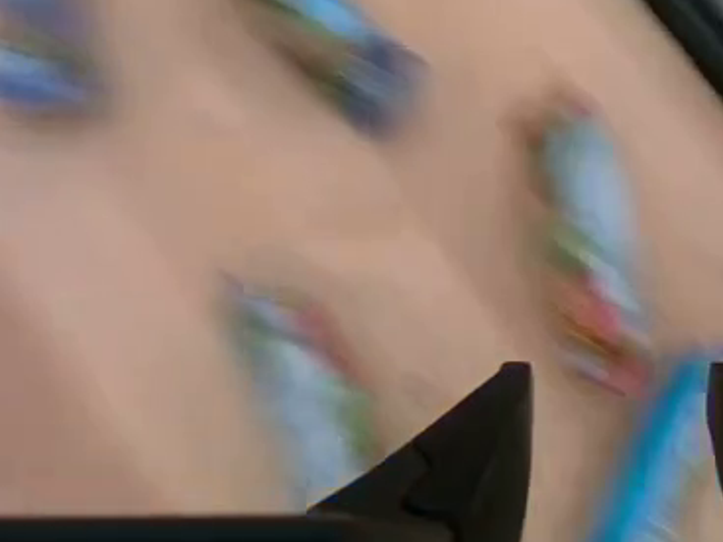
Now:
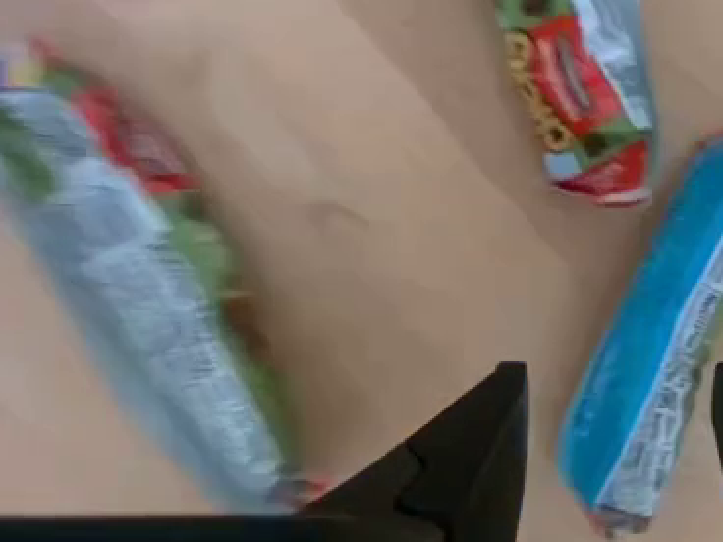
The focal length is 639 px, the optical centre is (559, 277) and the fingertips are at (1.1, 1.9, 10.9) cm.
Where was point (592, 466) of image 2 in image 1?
out of view
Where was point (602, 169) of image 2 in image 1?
[606, 364]
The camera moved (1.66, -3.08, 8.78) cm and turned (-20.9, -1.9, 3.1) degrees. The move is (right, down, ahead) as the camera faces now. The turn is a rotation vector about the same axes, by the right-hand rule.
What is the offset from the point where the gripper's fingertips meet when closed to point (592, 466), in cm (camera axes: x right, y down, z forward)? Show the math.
Same point in image 1: out of view, so can't triangulate
Estimated depth ≈ 16.5 cm
Right of the camera = (x - centre x) * depth / focal length = (592 - 559) * 16.5 / 639 = 0.9 cm
Down from the camera = (y - centre y) * depth / focal length = (466 - 277) * 16.5 / 639 = 4.9 cm
Offset = (right, down, depth) - fingertips = (0.9, 4.9, 16.5) - (1.1, 1.9, 10.9) = (-0.2, 3.0, 5.6) cm
Would the fingertips close on that exact spot? no
